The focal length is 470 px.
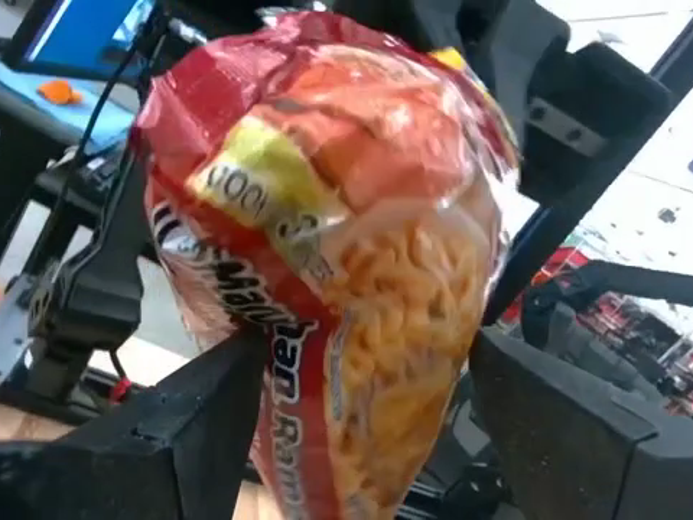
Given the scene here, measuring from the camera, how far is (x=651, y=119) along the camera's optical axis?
184mm

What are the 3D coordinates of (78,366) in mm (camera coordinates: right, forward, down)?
(-270, 456, 107)

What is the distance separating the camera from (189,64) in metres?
0.092

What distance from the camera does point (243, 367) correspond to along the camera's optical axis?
0.085 meters

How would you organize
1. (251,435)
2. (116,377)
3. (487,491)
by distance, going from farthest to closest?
1. (487,491)
2. (116,377)
3. (251,435)

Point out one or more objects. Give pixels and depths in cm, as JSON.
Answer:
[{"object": "packet", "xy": [351, 276], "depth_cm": 8.4}]

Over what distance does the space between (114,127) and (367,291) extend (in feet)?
3.086

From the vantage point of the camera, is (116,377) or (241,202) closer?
(241,202)

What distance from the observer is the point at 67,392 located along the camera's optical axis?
0.460 m

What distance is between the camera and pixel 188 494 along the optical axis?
0.062m

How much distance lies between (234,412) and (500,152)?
7.4 centimetres

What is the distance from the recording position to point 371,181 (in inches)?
3.04

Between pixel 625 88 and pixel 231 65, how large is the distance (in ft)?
0.528

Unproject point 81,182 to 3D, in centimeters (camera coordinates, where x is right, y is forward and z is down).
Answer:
(-44.1, 75.6, -12.9)

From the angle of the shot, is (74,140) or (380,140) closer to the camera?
(380,140)

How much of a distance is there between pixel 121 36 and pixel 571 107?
75.0cm

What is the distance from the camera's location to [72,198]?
75.2 centimetres

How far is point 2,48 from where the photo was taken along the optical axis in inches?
31.71
